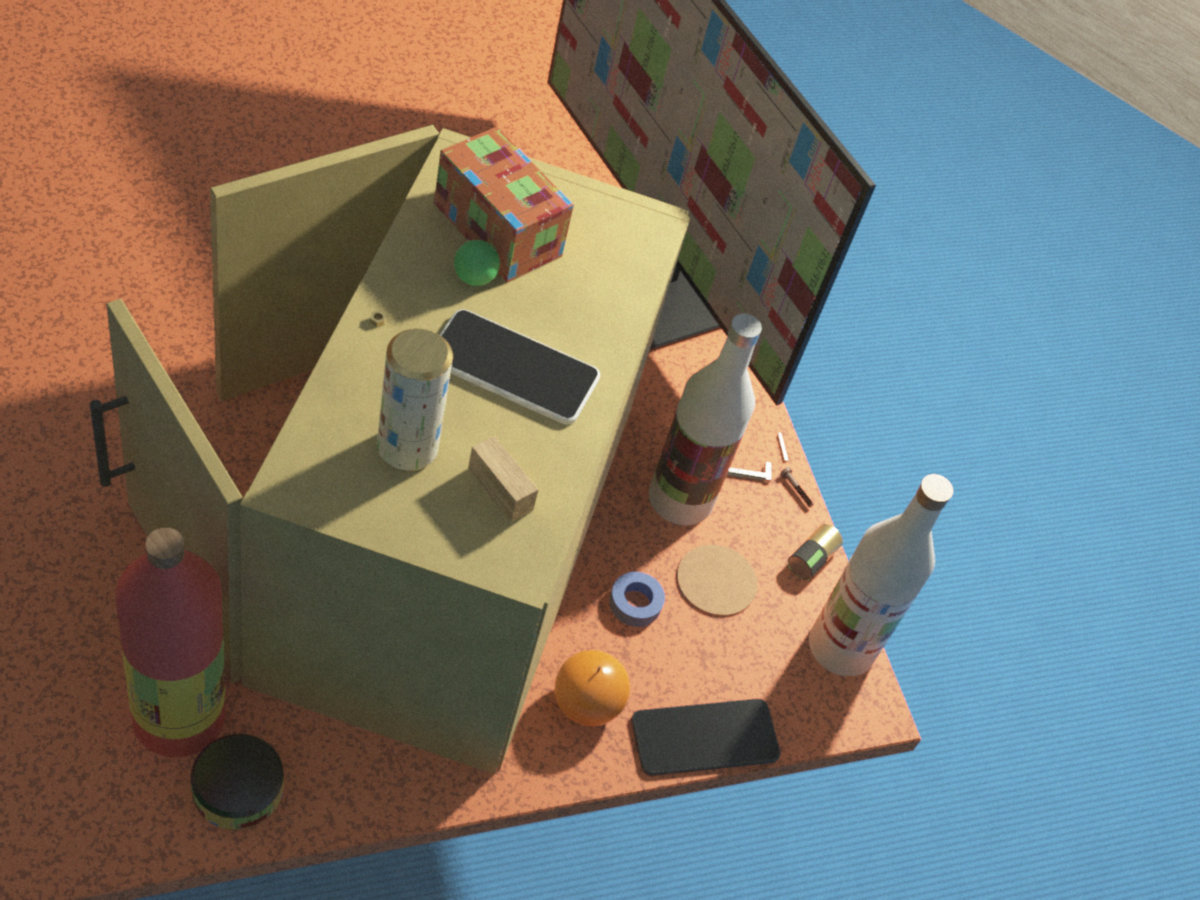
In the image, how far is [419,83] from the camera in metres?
2.137

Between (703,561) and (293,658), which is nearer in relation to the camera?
(293,658)

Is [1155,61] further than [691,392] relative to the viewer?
Yes

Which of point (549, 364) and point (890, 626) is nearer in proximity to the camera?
point (549, 364)

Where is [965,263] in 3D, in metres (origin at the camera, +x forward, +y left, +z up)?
(3.161, -0.722, 0.369)

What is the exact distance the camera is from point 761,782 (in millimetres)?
2416

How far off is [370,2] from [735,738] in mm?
1177

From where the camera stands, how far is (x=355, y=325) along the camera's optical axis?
1.458 m

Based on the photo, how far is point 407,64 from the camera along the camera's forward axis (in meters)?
2.155

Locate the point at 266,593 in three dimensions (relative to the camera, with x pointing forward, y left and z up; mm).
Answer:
(1425, 297, -128)

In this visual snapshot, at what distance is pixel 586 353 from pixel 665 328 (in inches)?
18.46

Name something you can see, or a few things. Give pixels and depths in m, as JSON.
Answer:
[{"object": "phone", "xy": [519, 367], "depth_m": 1.451}]

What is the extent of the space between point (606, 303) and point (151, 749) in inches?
23.88

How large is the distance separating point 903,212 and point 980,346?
354mm

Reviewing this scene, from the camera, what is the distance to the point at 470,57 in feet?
7.168

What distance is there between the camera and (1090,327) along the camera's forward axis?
3116 mm

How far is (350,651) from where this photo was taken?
1.463 metres

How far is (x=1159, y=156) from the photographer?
11.363 ft
